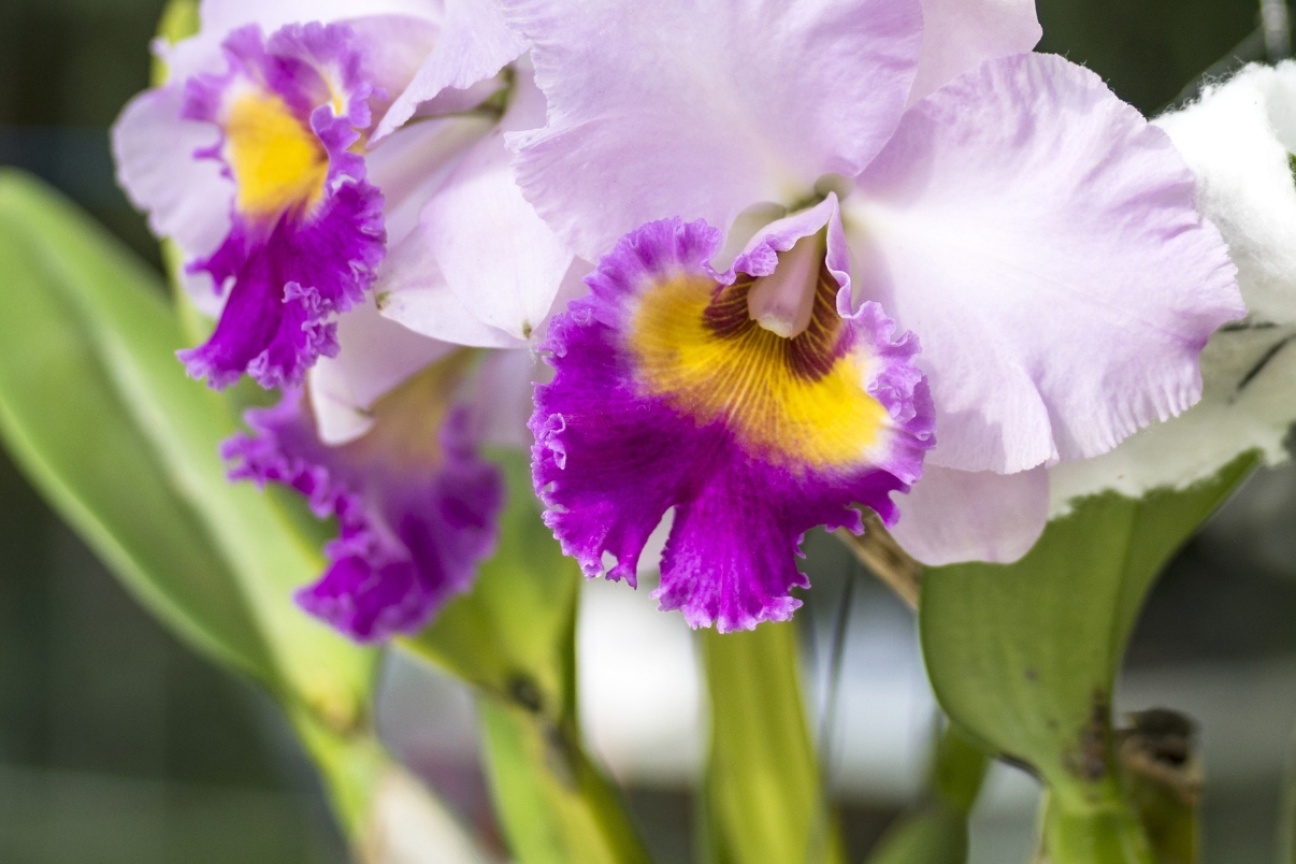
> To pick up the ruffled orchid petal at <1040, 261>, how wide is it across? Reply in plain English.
Somewhere near 6.2 centimeters.
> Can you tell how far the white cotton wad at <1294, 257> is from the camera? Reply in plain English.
It's 31.5 centimeters away.
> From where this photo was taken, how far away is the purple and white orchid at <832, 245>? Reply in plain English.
Looks like 31.9 centimeters.
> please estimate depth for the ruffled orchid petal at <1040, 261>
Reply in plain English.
I'd say 31.7 centimeters.
